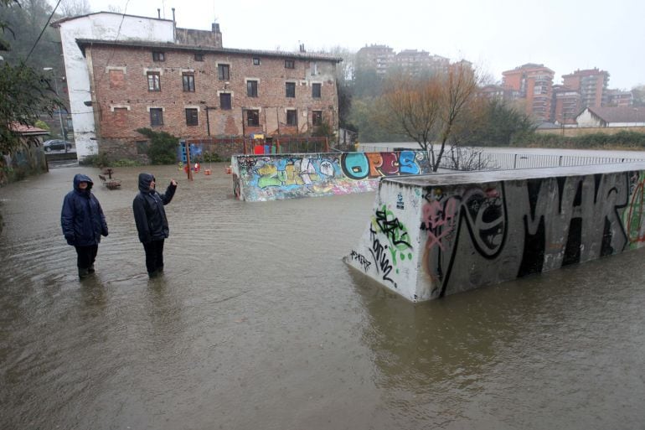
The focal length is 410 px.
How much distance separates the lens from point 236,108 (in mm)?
35000

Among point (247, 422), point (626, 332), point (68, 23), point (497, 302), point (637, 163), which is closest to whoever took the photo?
point (247, 422)

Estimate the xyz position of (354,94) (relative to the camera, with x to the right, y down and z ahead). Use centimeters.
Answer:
(586, -2193, 7400)

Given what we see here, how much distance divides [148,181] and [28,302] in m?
2.28

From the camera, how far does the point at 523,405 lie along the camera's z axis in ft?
11.2

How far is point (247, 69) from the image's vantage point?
114 feet

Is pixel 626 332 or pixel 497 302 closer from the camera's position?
pixel 626 332

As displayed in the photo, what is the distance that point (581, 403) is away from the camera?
11.2 ft

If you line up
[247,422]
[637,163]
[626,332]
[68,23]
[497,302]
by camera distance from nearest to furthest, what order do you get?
1. [247,422]
2. [626,332]
3. [497,302]
4. [637,163]
5. [68,23]

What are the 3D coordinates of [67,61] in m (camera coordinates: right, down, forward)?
(-20.33, -12.22, 32.44)

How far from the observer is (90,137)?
32.3 metres

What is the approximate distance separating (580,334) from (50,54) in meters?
64.7

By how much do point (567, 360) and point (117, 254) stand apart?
7.39 m

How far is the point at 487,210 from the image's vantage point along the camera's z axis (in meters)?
5.71

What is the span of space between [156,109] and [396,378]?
33.8 metres

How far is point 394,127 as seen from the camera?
2689 cm

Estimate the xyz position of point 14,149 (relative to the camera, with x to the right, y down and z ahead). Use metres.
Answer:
(-6.84, -1.45, 9.05)

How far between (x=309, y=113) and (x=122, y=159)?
16269 mm

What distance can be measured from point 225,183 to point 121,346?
15.0 metres

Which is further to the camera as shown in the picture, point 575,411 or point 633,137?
point 633,137

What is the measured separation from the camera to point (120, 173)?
26047mm

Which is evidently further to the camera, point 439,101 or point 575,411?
point 439,101

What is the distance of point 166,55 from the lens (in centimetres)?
3241
